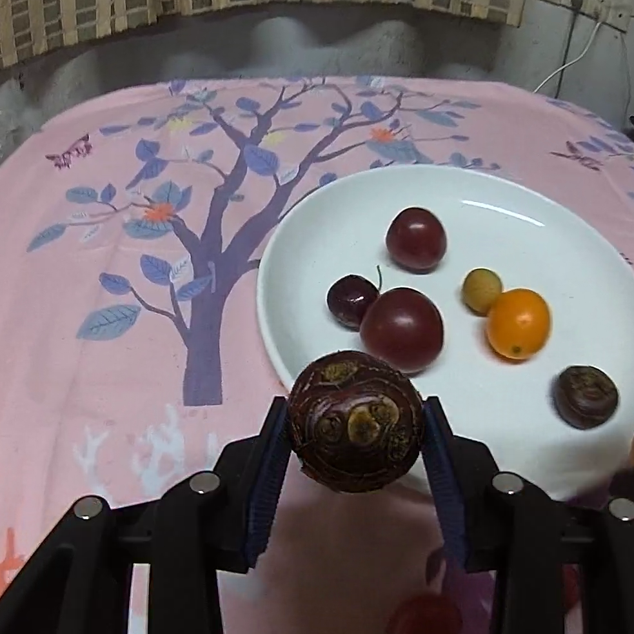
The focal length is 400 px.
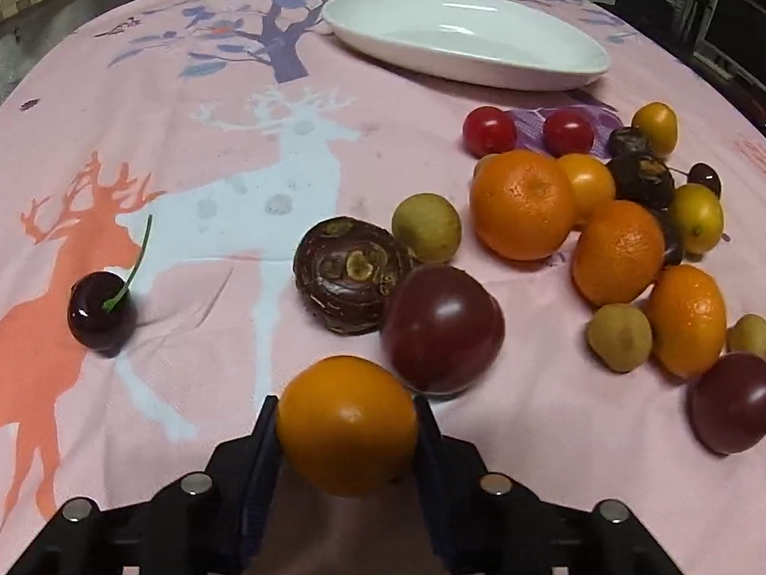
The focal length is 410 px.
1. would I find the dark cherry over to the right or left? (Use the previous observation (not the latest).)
right
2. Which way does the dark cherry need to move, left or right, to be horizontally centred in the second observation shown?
right
